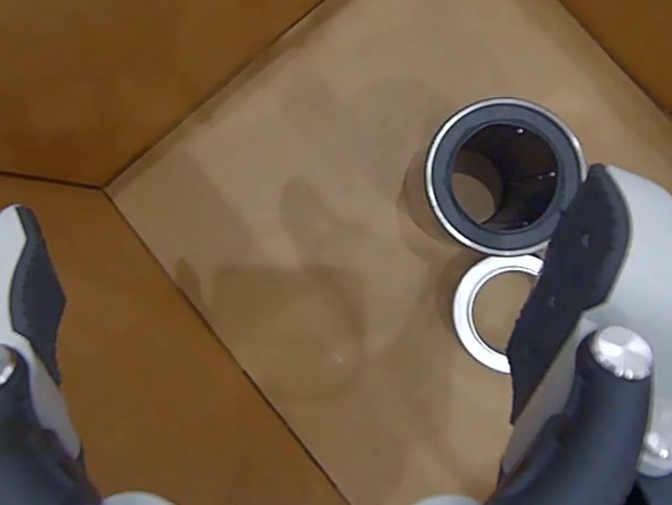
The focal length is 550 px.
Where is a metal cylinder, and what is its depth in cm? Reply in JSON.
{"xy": [494, 182], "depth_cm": 22.6}
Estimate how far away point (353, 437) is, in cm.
24.0
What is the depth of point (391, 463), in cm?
23.7
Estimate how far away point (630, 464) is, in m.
0.065
